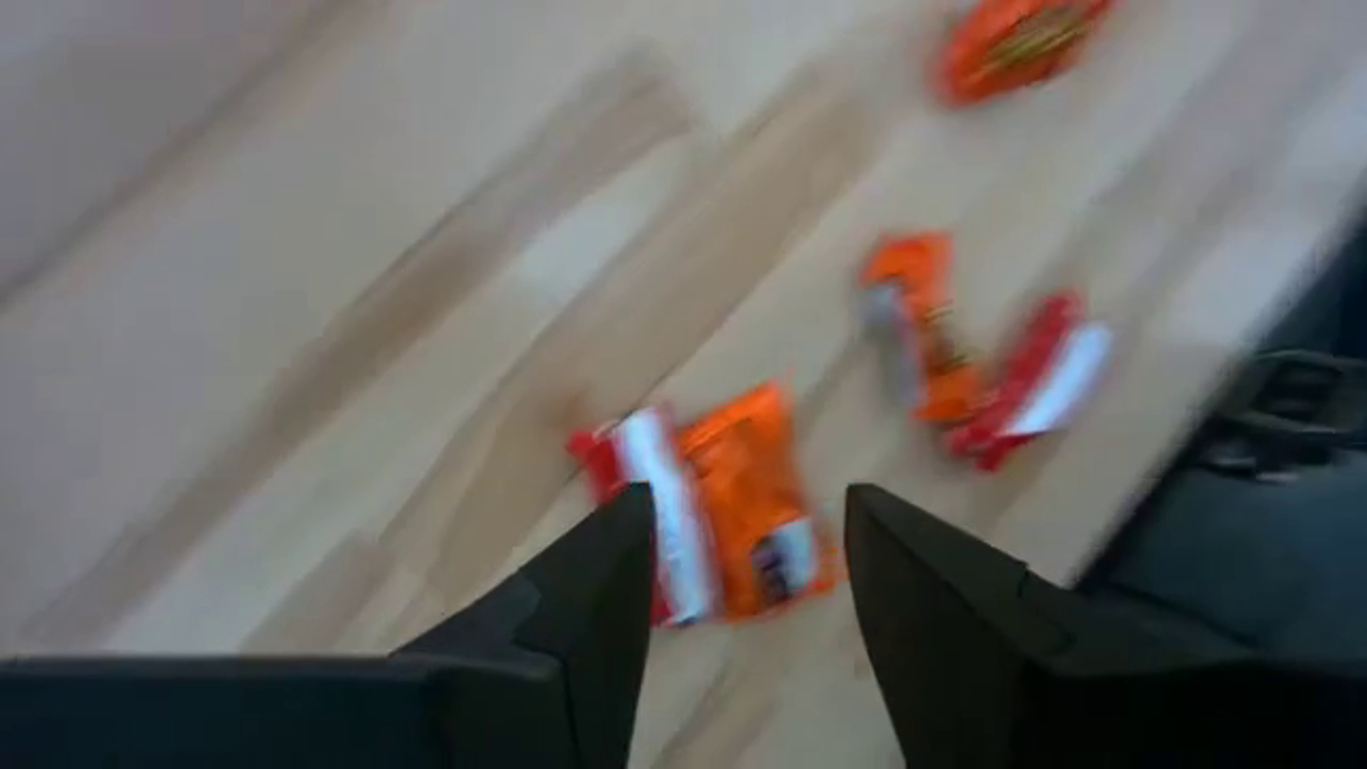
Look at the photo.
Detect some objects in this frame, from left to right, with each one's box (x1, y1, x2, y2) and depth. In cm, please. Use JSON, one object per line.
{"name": "red and white packet", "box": [568, 406, 718, 626], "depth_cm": 21.9}
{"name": "orange candy wrapper", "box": [677, 384, 837, 619], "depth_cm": 24.2}
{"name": "orange candy wrapper", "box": [861, 231, 983, 423], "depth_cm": 24.6}
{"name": "orange candy wrapper", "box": [936, 0, 1113, 105], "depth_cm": 24.0}
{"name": "red and white packet", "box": [946, 291, 1113, 472], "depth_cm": 27.8}

